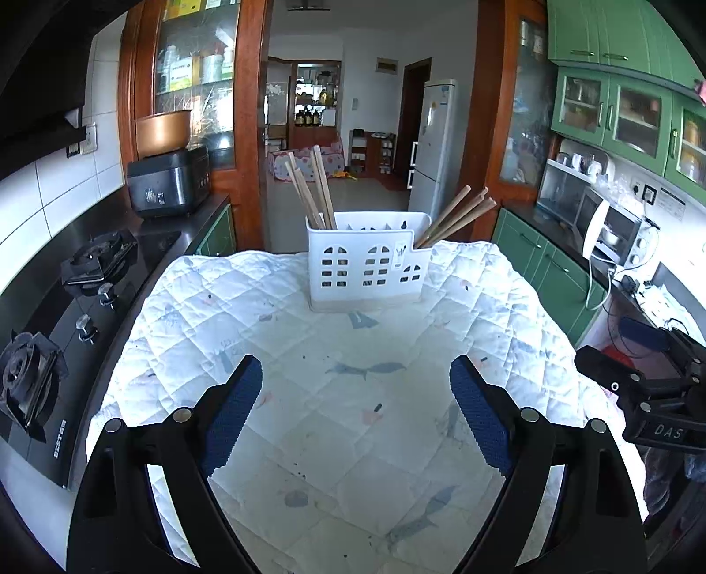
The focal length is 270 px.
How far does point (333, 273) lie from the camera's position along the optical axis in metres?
0.397

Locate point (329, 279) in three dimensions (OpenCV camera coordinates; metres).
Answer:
(-0.039, -0.009, 0.403)

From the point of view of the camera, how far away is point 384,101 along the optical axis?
3.707 m

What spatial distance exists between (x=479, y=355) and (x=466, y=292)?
163 millimetres

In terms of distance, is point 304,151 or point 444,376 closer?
point 444,376

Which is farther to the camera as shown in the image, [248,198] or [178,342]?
[248,198]

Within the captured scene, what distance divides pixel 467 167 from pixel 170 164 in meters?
1.439

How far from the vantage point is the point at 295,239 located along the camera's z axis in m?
2.331

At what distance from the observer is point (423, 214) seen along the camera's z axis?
17.06 inches

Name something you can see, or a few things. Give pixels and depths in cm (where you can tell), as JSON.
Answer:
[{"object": "white plastic utensil holder", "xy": [369, 263], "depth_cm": 39.5}, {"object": "quilted white cloth", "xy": [336, 389], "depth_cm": 31.9}, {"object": "black gas hob", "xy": [66, 318]}, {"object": "toaster oven", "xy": [613, 230]}, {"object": "rice cooker", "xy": [170, 181], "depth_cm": 69.3}]

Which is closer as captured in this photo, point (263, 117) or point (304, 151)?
point (263, 117)

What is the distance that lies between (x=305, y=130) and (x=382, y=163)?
5.018 ft

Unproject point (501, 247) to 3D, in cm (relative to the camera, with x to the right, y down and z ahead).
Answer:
(79.4, -20.6, 133.4)

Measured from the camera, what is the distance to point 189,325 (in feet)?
1.232

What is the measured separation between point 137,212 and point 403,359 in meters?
0.983

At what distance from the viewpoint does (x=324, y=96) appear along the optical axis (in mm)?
3957

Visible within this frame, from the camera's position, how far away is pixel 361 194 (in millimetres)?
3481

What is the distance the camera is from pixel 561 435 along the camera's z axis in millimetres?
61
